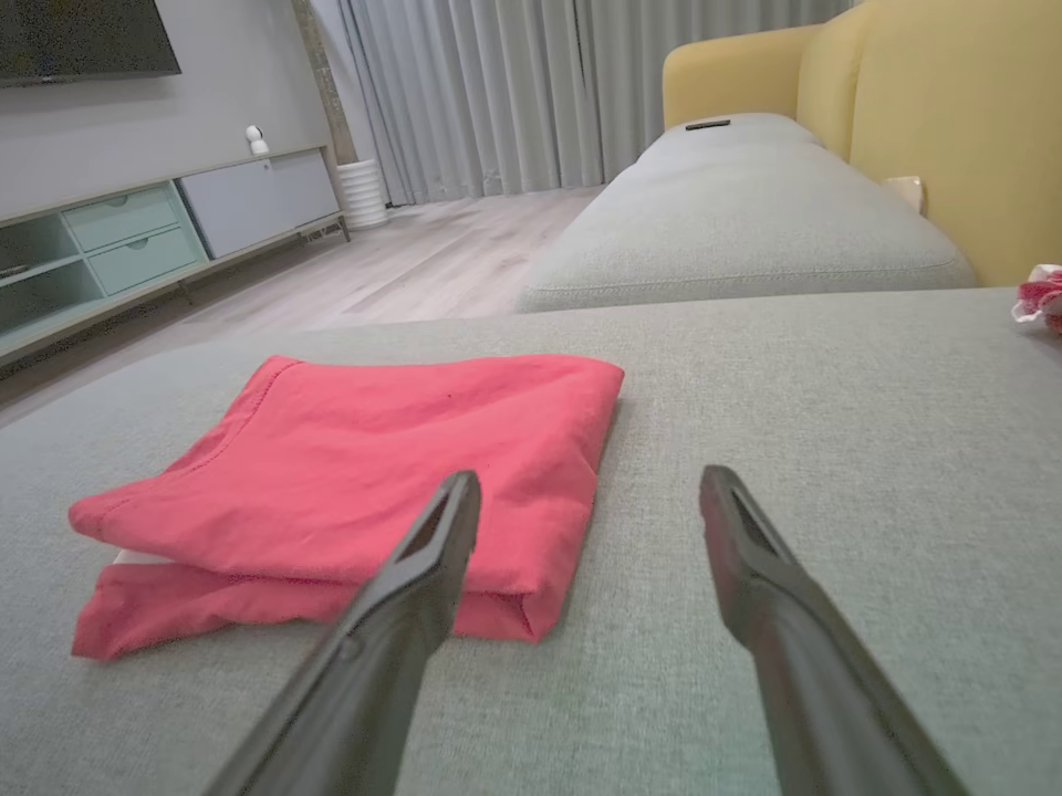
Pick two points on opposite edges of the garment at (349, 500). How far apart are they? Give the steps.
Actual span: about 21.2 cm
Endpoints: (70, 512), (593, 491)
Span in the image = sqrt((593 - 70)^2 + (512 - 491)^2) = 523 px
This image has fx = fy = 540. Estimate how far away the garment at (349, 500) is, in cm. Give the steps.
Distance = focal length * actual span / span in the image = 540 * 21.2 / 523 = 21.9 cm
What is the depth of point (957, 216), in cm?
69.9
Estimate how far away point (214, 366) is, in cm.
46.7
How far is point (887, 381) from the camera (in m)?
0.29
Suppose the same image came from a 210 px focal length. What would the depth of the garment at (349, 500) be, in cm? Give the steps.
Distance = focal length * actual span / span in the image = 210 * 21.2 / 523 = 8.5 cm
